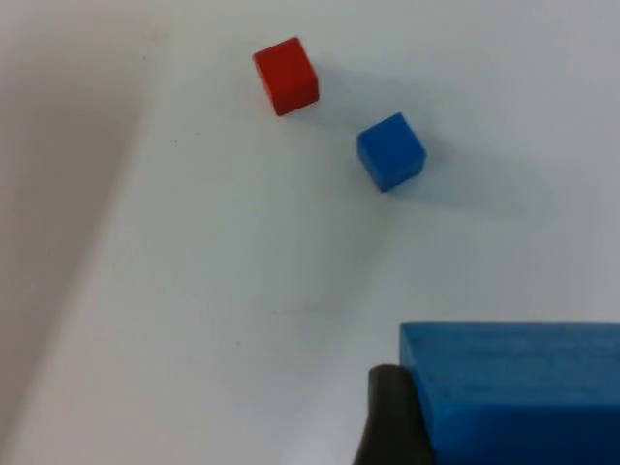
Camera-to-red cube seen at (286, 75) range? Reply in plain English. About 0.35 m.
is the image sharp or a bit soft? It's a bit soft, with little fine detail visible.
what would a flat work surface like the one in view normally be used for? It's normally used for setting things down and working on them.
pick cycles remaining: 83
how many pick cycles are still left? There are 83 pick cycles left.
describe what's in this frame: A small red cube and a small blue cube sit on a pale surface, with a larger-looking blue block-like object and a black part at the lower right.
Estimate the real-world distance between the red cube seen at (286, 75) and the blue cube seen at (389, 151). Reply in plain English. About 0.08 m, straight-line.
